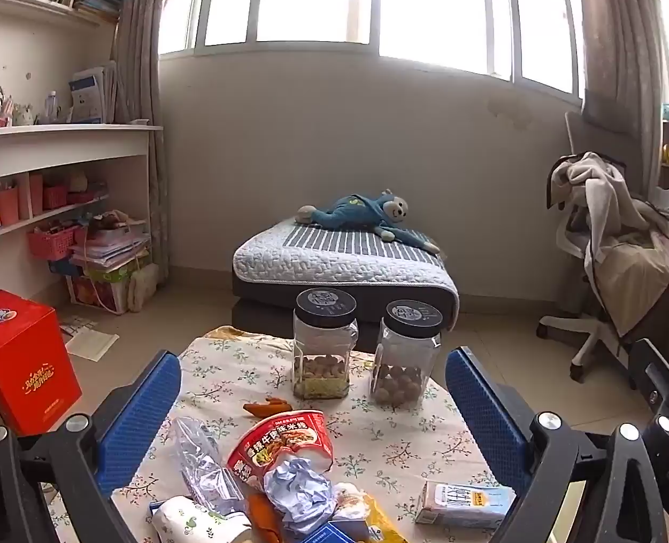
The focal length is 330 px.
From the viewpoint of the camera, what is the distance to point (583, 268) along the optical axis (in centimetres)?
115.3

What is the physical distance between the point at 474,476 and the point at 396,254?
23.30 inches

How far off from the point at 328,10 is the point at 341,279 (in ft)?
3.757

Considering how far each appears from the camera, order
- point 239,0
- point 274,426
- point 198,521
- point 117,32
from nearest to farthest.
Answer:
1. point 198,521
2. point 274,426
3. point 117,32
4. point 239,0

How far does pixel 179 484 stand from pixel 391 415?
0.328 m

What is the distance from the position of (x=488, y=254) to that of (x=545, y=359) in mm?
520

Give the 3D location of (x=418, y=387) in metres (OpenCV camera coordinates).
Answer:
(0.137, 0.187, 0.498)

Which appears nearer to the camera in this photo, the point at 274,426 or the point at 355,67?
the point at 274,426

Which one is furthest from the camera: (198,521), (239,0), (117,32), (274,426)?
(239,0)

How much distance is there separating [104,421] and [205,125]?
1.390 meters

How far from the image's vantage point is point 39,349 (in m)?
0.533

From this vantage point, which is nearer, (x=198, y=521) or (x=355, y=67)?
(x=198, y=521)

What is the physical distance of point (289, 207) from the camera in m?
1.314

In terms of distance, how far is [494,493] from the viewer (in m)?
0.309

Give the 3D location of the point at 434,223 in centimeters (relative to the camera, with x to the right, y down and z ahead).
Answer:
(41.4, -19.5, 131.3)

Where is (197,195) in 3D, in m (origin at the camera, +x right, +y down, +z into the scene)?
(-0.589, -0.325, 1.311)

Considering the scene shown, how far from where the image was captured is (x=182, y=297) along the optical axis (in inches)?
51.87

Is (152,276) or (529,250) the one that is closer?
(152,276)

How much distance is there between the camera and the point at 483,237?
1.321 metres

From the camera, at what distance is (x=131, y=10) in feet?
2.708

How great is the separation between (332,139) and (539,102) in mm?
946

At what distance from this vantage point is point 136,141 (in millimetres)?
1032

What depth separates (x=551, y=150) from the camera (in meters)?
1.163
